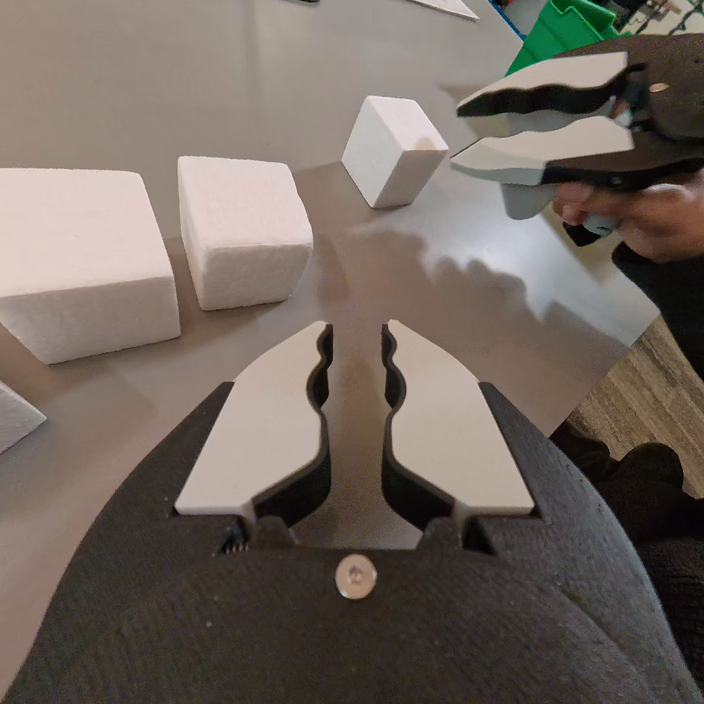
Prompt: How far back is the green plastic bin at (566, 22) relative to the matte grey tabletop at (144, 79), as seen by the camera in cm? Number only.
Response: 14.6

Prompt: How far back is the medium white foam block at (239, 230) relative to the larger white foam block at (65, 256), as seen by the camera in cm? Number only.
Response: 3.0

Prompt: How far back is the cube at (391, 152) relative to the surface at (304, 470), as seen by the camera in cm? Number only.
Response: 14.7

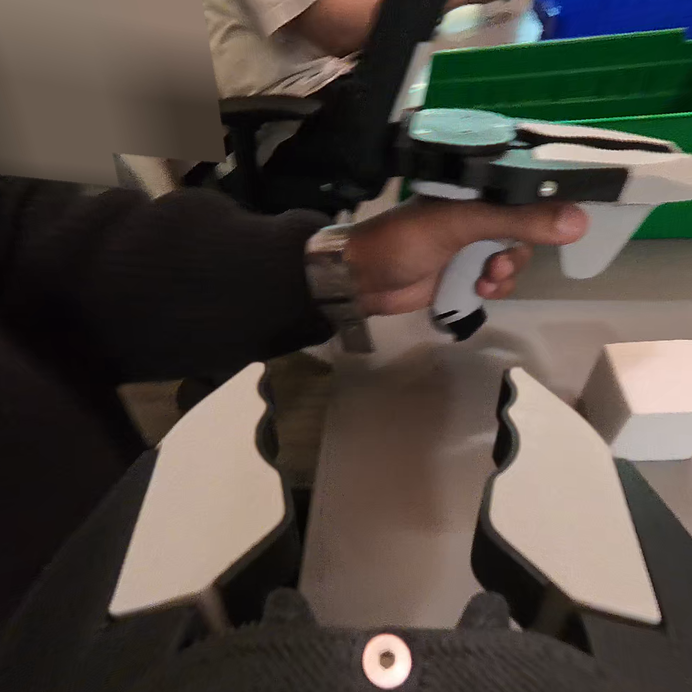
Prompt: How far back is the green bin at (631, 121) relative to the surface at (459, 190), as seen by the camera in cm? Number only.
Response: 8.4

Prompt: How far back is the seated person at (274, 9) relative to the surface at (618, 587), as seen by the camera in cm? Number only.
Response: 71.2

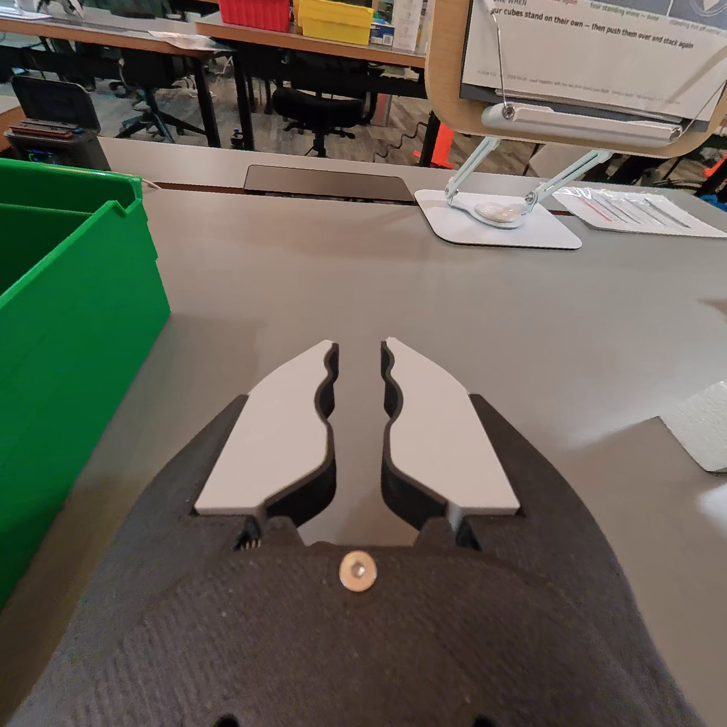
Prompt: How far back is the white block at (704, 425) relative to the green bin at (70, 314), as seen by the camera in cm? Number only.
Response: 7.6

